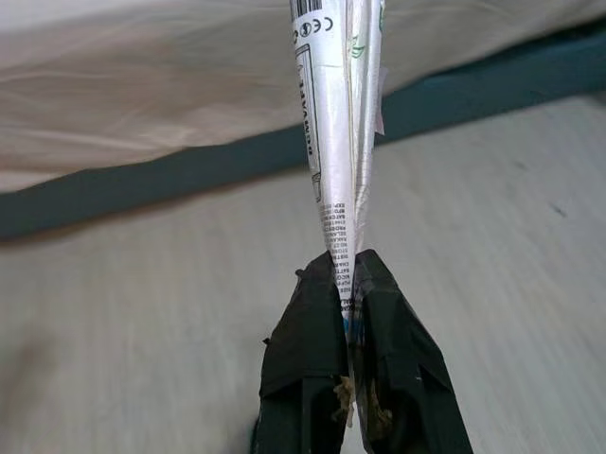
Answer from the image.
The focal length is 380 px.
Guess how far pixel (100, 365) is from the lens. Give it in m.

0.654 m.

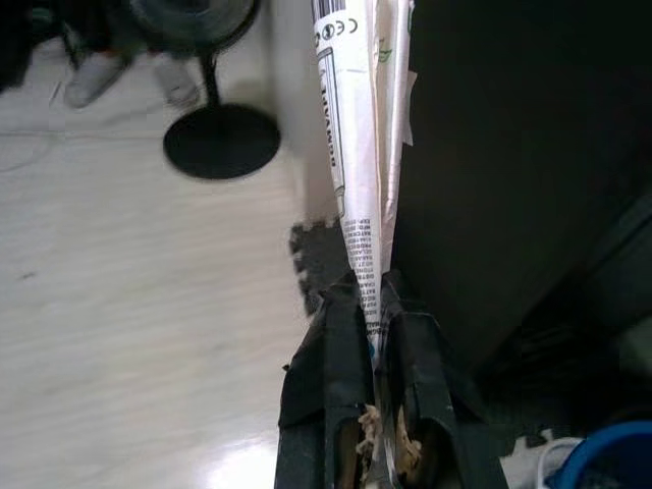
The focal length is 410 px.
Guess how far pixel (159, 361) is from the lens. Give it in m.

0.841 m.

